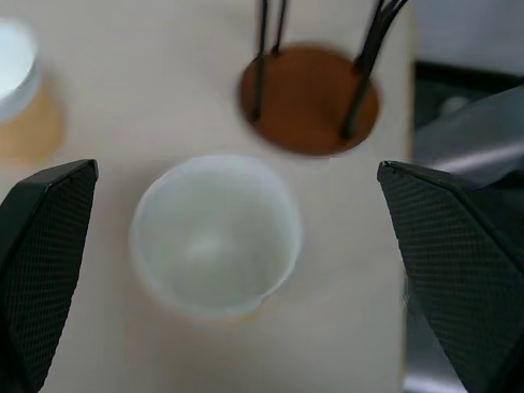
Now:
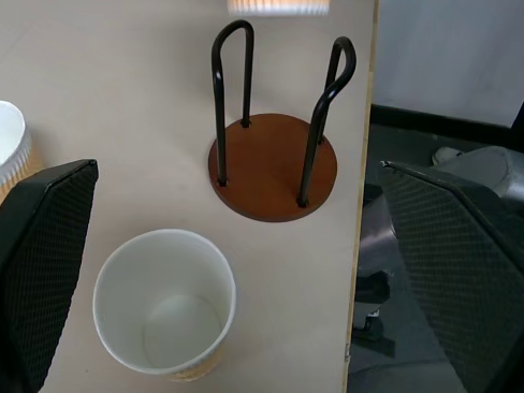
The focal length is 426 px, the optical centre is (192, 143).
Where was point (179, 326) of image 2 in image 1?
[218, 271]
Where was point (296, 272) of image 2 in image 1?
[343, 210]
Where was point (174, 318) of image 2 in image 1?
[211, 262]
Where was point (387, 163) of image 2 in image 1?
on the gripper
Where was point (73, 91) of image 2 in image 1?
[81, 24]
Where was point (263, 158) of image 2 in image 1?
[299, 89]
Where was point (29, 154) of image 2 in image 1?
[39, 87]
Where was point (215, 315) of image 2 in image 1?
[257, 257]
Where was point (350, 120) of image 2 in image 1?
[392, 48]
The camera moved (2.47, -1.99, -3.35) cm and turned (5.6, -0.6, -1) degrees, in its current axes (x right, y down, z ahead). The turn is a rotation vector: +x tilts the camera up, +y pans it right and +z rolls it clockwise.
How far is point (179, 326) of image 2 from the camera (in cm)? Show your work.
Match in image 1: (218, 271)
Lens distortion: small
With the camera's turn undone = (218, 271) rotated by (-5.6, 0.6, 1) degrees = (221, 319)
Shift in x = 221 - 179 = 42 px
Pixels from centre = 221 - 192 = 29 px
Depth = (focal length × move right - pixels from centre × move ahead) / shift = (426 × 2.47 - 29 × (-3.35)) / 42 = (1052.22 - (-97.15)) / 42 = 1149.37 / 42 = 27.4 cm
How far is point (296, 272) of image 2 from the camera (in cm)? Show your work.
Match in image 1: (343, 210)
Lens distortion: small
With the camera's turn undone = (343, 210) rotated by (-5.6, 0.6, 1) degrees = (350, 257)
Shift in x = 350 - 296 = 54 px
Pixels from centre = 350 - 192 = 158 px
Depth = (focal length × move right - pixels from centre × move ahead) / shift = (426 × 2.47 - 158 × (-3.35)) / 54 = (1052.22 - (-529.3)) / 54 = 1581.52 / 54 = 29.3 cm
